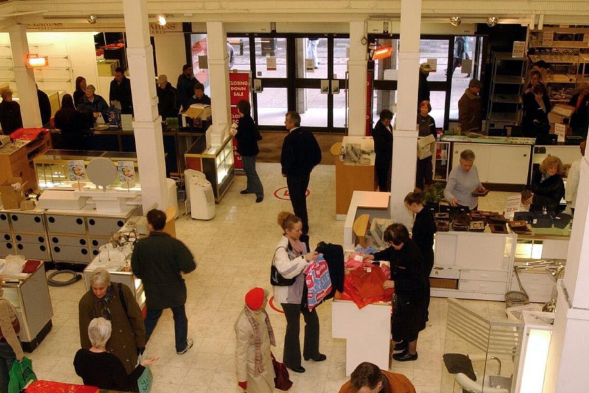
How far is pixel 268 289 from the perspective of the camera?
9.33m

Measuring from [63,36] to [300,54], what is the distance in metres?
5.90

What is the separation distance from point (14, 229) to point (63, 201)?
823 millimetres

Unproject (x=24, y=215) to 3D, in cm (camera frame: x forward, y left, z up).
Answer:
(984, 377, -26)

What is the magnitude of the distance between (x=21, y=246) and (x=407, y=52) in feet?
19.6

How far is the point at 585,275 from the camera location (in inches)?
197

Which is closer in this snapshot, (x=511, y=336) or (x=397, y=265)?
(x=511, y=336)

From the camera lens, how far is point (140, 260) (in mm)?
7492

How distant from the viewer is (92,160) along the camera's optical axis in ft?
32.8

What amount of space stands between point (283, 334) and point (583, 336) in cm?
396

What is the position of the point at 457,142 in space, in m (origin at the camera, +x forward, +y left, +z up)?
(12.37, -2.80, 0.92)

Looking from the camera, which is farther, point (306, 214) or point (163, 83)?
point (163, 83)

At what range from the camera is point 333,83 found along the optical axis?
15.2 meters

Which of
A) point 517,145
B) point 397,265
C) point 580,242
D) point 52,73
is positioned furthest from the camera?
point 52,73

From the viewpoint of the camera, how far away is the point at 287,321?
24.5 feet

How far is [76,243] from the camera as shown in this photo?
32.4ft

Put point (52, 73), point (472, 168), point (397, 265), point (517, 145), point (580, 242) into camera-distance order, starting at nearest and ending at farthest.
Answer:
point (580, 242) → point (397, 265) → point (472, 168) → point (517, 145) → point (52, 73)

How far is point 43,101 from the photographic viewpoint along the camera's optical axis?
15.1 m

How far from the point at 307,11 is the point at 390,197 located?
475cm

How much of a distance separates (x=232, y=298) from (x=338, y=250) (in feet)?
8.44

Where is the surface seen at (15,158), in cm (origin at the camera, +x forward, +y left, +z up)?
(1225, 482, 66)

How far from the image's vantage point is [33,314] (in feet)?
26.6
